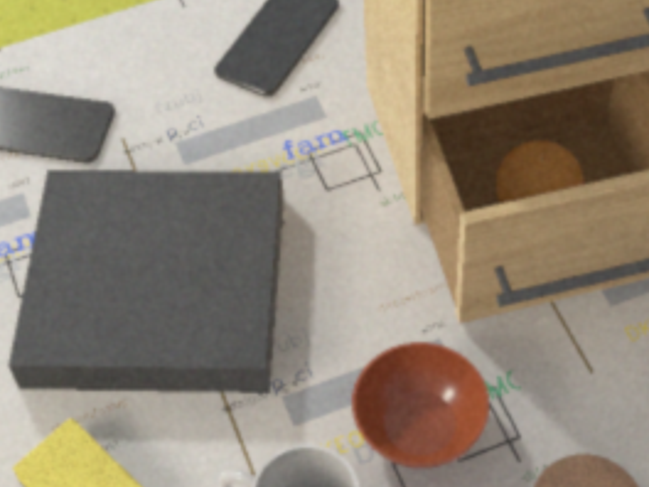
How far does the phone near (x=33, y=124) lie from the point of view of this shot?
=> 4.5 ft
What's the depth to the surface at (x=428, y=109)?
=> 3.8 ft
Does the surface at (x=576, y=466) sit beyond the 1.8 ft mark from the camera?
=> yes
Estimate depth: the surface at (x=279, y=178).
=> 4.2 ft
distance from camera to the surface at (x=247, y=232)?
=> 4.1 ft
the surface at (x=102, y=293) further than 8.5 ft from cam
=> no
